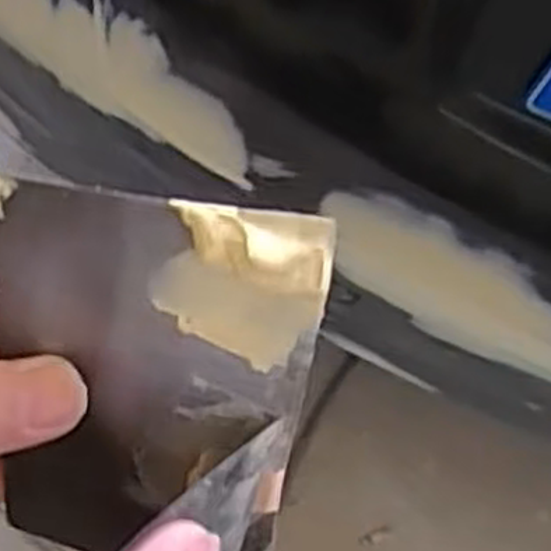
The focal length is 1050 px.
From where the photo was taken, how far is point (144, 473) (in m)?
0.264

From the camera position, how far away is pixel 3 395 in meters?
0.238

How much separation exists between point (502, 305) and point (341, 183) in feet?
0.506

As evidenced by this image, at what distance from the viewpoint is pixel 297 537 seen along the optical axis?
52.57 inches

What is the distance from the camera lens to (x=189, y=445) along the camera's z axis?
10.12 inches

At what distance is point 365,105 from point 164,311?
0.585m

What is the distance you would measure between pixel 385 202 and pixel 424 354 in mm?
164

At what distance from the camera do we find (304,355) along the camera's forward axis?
0.238 metres

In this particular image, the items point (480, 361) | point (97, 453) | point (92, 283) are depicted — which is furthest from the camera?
point (480, 361)

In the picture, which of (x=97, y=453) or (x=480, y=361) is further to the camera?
(x=480, y=361)

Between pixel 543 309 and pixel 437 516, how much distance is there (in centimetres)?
60.7

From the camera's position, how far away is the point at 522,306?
825 millimetres

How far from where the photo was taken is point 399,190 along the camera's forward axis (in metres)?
0.809

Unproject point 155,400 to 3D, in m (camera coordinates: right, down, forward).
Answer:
(-0.029, 0.030, 0.251)

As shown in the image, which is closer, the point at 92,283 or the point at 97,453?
the point at 92,283

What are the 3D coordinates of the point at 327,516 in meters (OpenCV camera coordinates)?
(0.068, 0.314, 1.354)

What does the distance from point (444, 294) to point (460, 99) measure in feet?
0.535

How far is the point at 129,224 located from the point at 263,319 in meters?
0.036

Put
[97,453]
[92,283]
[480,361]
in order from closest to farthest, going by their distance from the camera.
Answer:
[92,283] → [97,453] → [480,361]

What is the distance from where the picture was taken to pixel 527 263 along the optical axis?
0.824 m

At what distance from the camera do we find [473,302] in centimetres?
82.3

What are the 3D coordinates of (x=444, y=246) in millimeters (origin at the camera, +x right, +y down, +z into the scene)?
(126, -20, 819)
